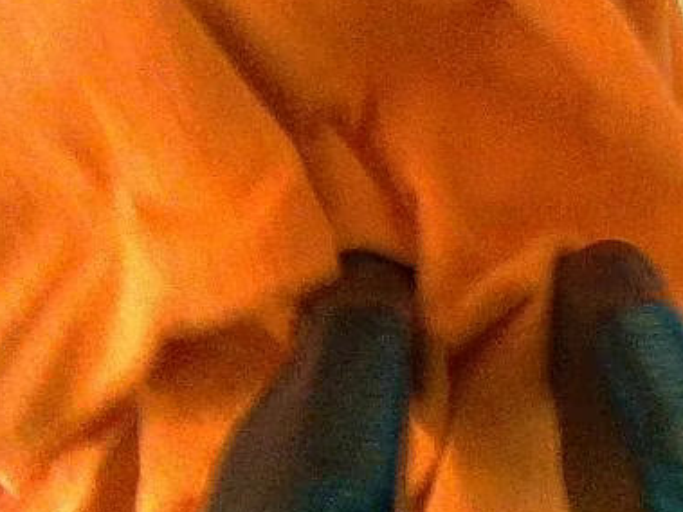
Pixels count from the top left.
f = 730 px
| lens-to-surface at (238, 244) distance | 8.2 cm |
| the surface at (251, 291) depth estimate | 8.3 cm |
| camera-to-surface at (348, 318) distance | 7.6 cm |
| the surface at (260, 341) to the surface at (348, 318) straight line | 1.7 cm |
